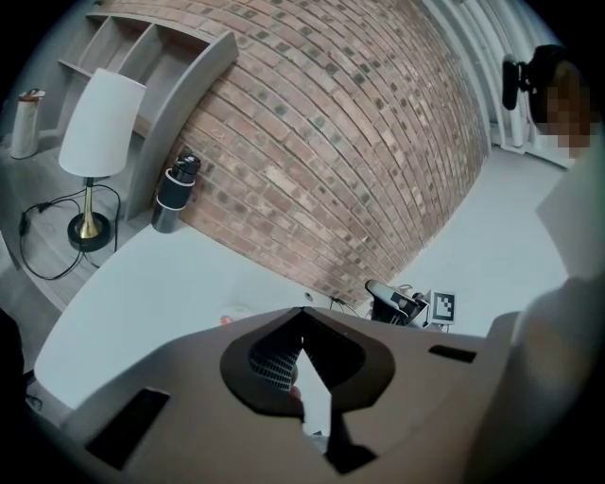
[INFO] nearer to lens (the plate at [234, 314] / the spot at [246, 298]): plate at [234, 314]
[INFO] estimated depth of the spot at [423, 239] (cm): 79.5
[INFO] the spot at [384, 287] or the spot at [387, 330] nearer camera: spot at [387, 330]
[INFO] camera range gap the spot at [308, 160] over the spot at [365, 334] (cm): 39.0
[INFO] the spot at [240, 285] depth (cm): 47.4
[INFO] the spot at [365, 334] distance from the plate at [234, 314] (cm): 40.6
